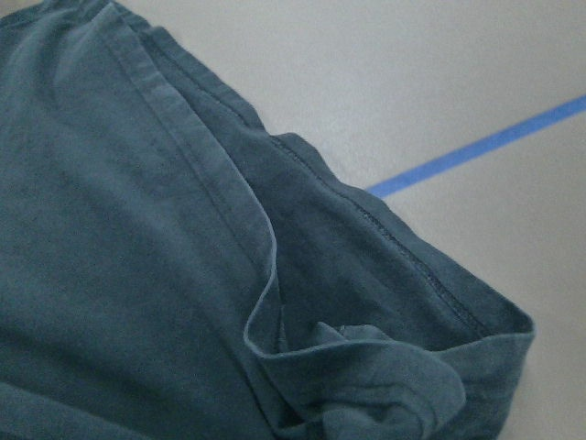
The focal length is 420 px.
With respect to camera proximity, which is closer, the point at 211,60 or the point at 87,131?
the point at 87,131

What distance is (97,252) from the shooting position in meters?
0.238

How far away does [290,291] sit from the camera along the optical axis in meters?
0.212

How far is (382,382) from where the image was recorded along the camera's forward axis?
0.171 metres

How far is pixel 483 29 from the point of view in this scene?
0.289 meters

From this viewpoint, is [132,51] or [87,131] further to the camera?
[132,51]

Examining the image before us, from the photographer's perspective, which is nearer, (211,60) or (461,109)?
(461,109)

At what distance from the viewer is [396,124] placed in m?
0.258

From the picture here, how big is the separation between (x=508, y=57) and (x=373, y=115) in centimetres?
9.7

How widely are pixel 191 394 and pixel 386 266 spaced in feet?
0.356

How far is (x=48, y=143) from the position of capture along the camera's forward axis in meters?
0.276

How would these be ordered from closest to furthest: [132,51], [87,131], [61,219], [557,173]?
[557,173] < [61,219] < [87,131] < [132,51]

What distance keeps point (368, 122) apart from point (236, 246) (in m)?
0.113

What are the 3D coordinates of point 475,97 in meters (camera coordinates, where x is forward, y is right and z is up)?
(0.259, 0.111, 0.074)

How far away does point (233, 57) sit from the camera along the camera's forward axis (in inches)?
12.43

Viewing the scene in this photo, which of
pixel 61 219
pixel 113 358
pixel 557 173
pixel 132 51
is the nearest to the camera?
pixel 113 358

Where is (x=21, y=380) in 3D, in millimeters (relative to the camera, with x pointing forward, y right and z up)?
(208, -134, -80)

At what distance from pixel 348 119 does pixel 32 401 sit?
0.747ft

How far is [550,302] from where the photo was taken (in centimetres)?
19.2

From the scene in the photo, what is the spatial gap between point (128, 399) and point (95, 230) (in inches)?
3.89

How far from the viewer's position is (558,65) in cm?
26.2

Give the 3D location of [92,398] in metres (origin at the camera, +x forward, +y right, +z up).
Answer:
(0.198, -0.094, -0.084)

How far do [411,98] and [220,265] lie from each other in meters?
0.158
